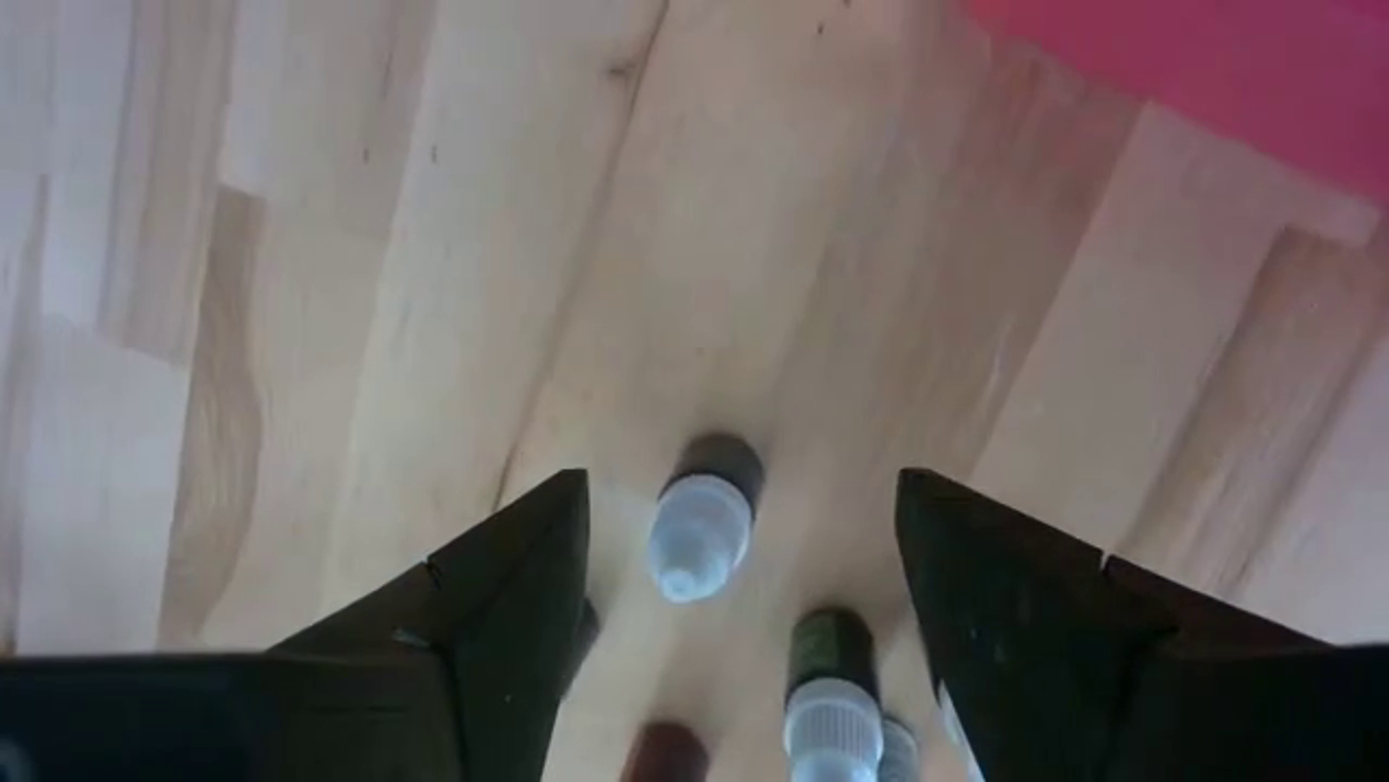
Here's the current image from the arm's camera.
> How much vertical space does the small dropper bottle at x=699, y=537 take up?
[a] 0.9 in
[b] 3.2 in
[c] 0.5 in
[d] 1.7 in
d
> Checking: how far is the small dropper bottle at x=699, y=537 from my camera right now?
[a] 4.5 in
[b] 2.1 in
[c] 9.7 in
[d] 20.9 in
a
